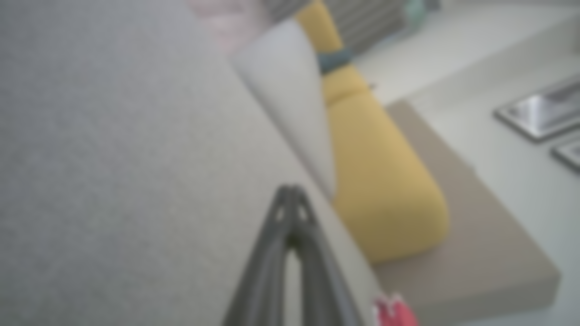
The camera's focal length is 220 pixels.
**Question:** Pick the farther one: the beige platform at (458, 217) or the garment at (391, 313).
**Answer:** The beige platform

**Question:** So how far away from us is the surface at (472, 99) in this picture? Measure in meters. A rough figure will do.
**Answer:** 1.75 m

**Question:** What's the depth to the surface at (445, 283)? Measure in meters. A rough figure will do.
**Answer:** 0.76 m

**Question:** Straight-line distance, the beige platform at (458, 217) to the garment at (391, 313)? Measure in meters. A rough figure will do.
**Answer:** 0.65 m

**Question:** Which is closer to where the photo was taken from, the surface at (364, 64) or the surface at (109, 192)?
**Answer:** The surface at (109, 192)

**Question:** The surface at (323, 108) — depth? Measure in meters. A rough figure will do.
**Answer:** 1.25 m

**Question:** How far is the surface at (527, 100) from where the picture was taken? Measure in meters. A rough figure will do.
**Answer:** 1.41 m

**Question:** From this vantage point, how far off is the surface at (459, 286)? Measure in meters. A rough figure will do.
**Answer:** 0.73 m

